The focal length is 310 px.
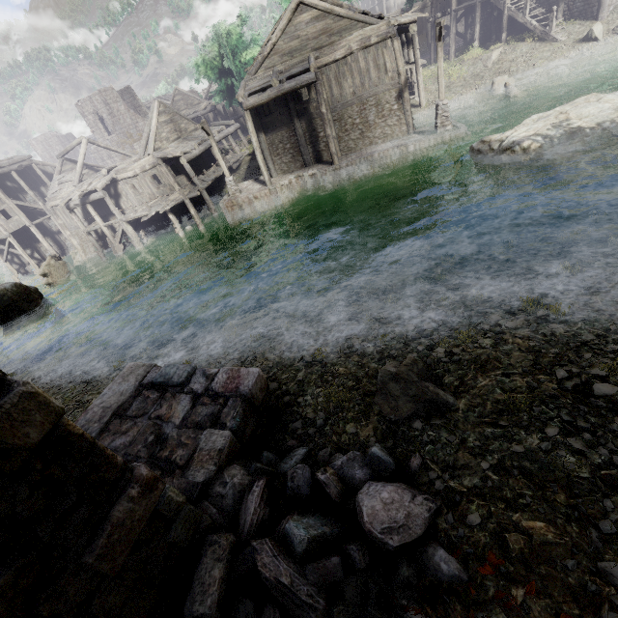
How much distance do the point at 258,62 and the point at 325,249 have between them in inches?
545

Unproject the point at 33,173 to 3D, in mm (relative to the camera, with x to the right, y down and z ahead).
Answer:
(-30474, -14997, 34156)

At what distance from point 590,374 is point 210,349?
891 cm

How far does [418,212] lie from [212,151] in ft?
70.0

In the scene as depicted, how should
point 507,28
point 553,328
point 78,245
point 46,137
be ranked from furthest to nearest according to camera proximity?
point 46,137
point 78,245
point 507,28
point 553,328

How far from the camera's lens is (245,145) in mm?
32719

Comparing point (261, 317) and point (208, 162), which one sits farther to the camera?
point (208, 162)

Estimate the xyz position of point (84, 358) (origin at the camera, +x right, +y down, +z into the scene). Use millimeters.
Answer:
(-9201, 2038, 12664)

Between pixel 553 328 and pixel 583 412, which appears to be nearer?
pixel 583 412

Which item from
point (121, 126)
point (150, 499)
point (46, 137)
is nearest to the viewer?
point (150, 499)

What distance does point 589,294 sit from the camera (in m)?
6.21

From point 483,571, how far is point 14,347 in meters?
23.8

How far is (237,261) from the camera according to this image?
1655 cm

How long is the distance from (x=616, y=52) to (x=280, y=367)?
27671 mm

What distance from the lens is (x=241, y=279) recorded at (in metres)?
14.3

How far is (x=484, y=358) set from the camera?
560 cm

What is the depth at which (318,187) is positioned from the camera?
66.7 ft

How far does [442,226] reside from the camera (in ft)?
38.6

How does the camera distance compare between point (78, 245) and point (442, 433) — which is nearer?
point (442, 433)

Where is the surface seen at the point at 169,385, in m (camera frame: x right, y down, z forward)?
(-2.63, 1.45, 5.82)

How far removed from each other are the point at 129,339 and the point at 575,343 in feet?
47.1

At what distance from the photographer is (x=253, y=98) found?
18078 millimetres

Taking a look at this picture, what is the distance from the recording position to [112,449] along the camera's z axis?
16.6 feet
